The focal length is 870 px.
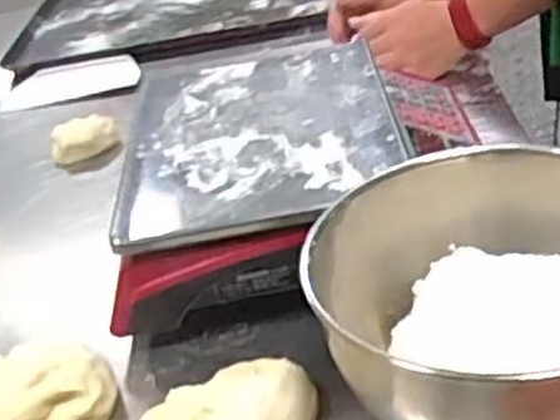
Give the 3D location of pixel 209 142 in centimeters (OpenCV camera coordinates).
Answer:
(-5.7, -5.5, 71.1)

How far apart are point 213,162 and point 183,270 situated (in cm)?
10.1

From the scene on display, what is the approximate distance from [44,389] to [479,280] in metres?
0.309

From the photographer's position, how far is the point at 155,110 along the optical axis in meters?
0.779

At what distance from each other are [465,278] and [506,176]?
8.4 centimetres

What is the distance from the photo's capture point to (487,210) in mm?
585

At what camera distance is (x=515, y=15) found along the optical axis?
904mm

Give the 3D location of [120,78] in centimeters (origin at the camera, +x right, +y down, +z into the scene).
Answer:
(-21.2, -17.5, 116.7)

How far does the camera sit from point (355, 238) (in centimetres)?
58.1

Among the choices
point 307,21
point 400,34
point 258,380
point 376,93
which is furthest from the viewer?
point 307,21

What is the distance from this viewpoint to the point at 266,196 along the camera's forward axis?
2.069 ft

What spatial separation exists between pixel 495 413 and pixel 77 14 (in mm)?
1071

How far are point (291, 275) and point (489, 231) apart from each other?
151 millimetres

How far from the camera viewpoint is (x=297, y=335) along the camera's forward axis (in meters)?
0.664

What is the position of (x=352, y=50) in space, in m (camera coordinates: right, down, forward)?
(0.068, -0.148, 0.811)

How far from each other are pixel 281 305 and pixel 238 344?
0.160ft

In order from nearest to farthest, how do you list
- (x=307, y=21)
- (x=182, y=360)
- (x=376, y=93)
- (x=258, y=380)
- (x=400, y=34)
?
(x=258, y=380)
(x=182, y=360)
(x=376, y=93)
(x=400, y=34)
(x=307, y=21)

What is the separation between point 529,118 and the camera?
240.5 cm

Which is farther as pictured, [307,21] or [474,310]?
[307,21]

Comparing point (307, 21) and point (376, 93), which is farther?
point (307, 21)

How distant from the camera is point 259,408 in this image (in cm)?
54.7

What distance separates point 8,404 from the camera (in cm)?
58.6

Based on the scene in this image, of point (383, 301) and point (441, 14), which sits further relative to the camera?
point (441, 14)
